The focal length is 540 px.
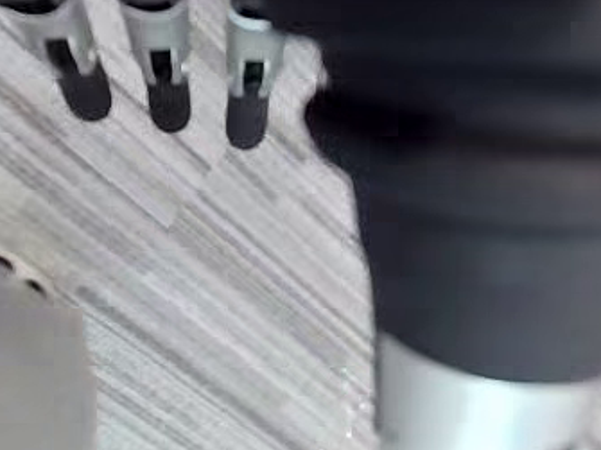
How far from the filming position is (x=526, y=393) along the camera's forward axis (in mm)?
59

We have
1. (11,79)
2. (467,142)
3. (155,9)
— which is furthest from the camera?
(11,79)

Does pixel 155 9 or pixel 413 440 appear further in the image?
pixel 155 9

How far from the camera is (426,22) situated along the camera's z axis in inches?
2.85

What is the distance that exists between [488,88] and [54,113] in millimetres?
548

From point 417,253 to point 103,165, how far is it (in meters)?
0.536

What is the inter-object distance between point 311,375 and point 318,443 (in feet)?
0.269

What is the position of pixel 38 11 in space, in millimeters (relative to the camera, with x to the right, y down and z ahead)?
(-65, -53, 128)

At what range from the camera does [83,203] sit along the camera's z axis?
53.1 cm

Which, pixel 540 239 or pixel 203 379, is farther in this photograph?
pixel 203 379

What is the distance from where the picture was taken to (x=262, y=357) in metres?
0.623

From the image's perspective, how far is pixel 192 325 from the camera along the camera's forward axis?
22.82 inches

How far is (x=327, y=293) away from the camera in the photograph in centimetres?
67.9

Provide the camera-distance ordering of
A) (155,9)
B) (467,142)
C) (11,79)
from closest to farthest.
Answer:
(467,142) < (155,9) < (11,79)

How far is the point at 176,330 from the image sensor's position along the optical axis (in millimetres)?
569

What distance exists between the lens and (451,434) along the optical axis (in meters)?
0.063

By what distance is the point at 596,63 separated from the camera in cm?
7.2

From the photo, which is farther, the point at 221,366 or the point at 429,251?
the point at 221,366

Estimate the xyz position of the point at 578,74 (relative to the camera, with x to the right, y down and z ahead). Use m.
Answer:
(0.034, -0.019, 0.072)

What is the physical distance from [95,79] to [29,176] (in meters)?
0.399

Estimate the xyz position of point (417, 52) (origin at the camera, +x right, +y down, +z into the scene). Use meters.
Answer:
(0.015, -0.023, 0.075)

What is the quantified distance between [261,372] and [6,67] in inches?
16.57

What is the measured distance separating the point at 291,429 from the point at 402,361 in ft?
2.011
